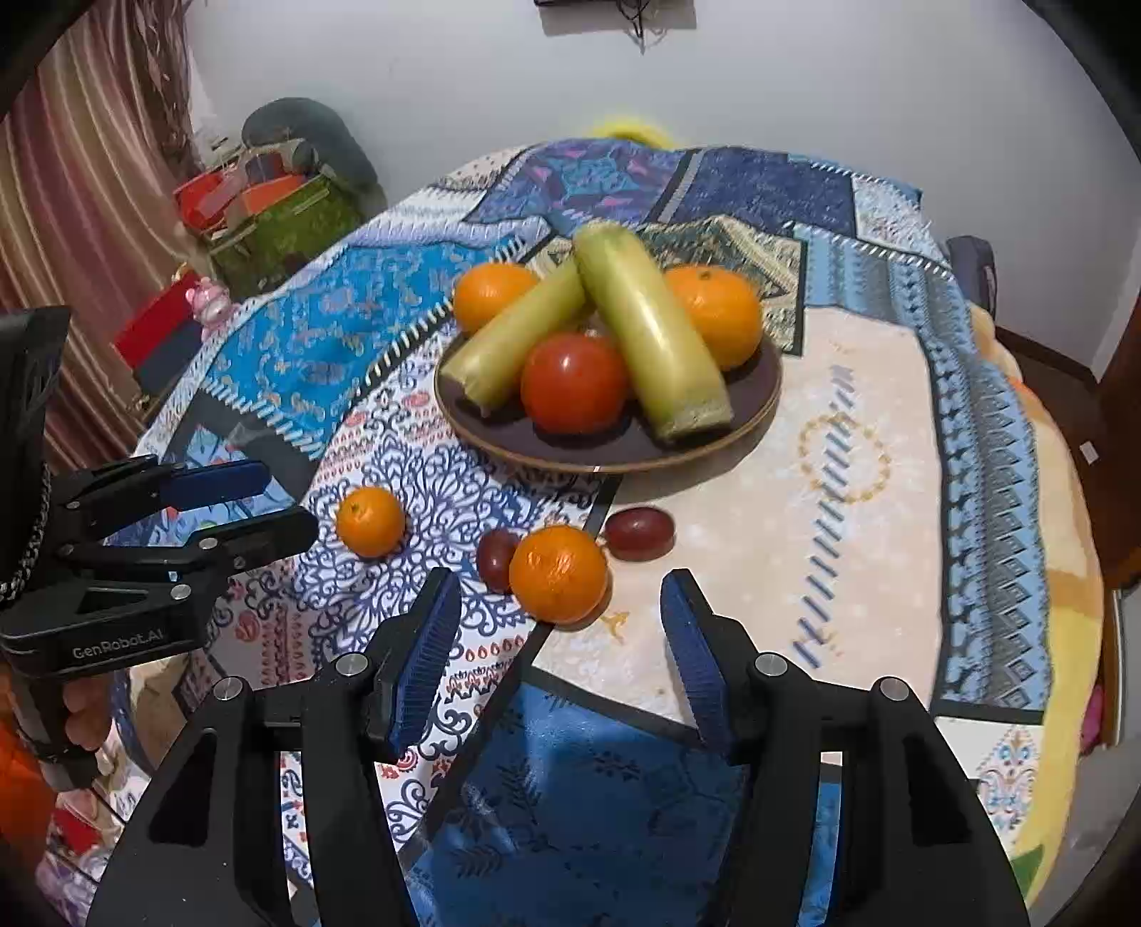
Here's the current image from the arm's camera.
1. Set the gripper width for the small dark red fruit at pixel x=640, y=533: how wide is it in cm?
Around 2.8 cm across.
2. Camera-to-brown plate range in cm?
The depth is 19.4 cm.
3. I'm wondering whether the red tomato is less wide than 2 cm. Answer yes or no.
no
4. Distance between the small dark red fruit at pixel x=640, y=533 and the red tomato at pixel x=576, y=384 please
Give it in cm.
approx 6.6 cm
